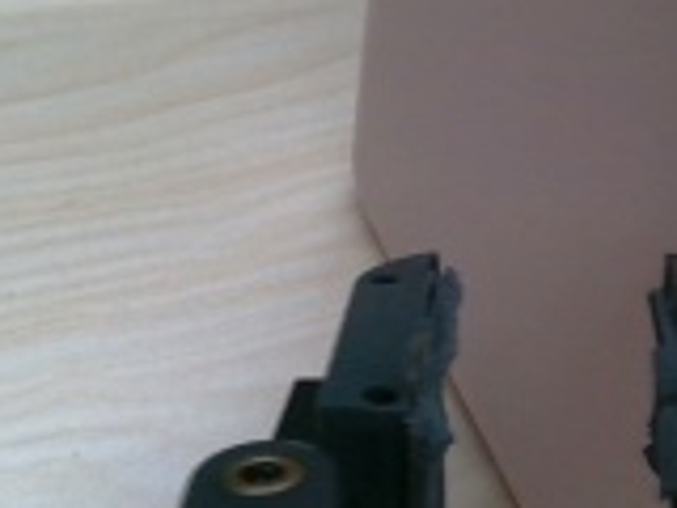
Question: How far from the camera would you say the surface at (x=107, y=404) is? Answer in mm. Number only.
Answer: 184

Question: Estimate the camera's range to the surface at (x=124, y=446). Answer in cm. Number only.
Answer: 17.8

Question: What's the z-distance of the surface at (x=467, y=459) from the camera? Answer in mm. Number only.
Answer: 180

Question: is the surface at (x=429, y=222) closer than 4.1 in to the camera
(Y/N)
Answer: N.

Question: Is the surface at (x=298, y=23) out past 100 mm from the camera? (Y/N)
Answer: Y.

